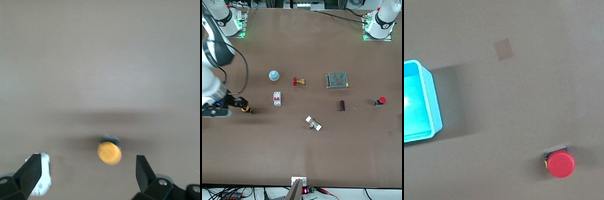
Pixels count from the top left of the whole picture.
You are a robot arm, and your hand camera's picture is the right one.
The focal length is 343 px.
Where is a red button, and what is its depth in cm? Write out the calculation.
Location: (560, 163)
Opposite edges: (546, 167), (574, 160)
Size in the image = sqrt((574 - 546)^2 + (167 - 160)^2) = 29 px
Real size ≈ 4.1 cm
Distance from the camera = focal length * real size / size in the image = 343 * 4.1 / 29 = 48.5 cm
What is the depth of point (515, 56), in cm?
53.4
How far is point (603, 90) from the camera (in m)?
0.540
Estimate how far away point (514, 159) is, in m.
0.553
